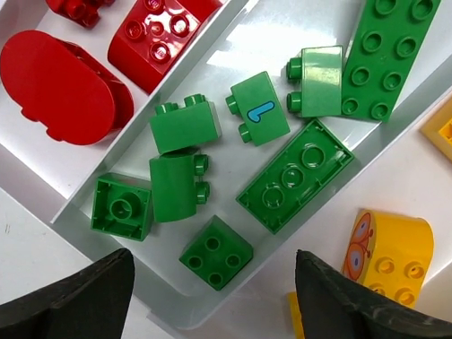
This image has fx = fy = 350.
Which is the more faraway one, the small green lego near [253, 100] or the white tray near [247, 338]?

the white tray

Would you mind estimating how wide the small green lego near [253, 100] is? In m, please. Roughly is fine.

0.02 metres

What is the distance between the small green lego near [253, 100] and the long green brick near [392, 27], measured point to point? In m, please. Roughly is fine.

0.07 metres

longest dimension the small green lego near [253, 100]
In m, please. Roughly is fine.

0.03 metres

